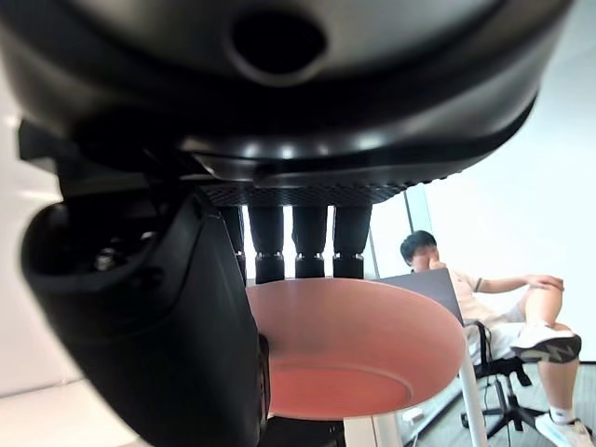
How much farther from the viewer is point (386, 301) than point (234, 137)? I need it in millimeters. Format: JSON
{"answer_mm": 59}
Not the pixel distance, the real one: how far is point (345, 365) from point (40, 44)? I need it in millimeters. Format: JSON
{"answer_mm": 117}
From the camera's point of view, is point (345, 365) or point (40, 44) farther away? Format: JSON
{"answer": "point (345, 365)"}
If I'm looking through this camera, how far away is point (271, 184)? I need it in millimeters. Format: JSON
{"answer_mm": 66}
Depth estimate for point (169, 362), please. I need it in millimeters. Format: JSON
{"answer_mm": 55}
